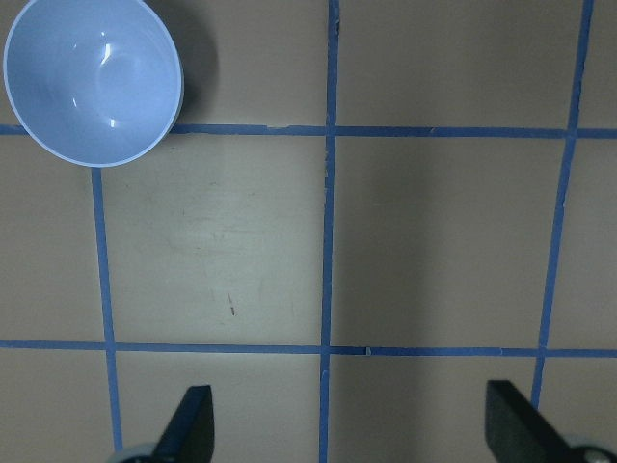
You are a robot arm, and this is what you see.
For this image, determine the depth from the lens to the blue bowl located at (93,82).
42.4 centimetres.

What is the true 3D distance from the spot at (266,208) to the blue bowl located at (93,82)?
20.3 centimetres.

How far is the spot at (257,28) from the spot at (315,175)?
14.9 centimetres.

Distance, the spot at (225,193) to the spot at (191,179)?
3.7 centimetres.

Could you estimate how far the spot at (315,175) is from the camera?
45.5 centimetres.

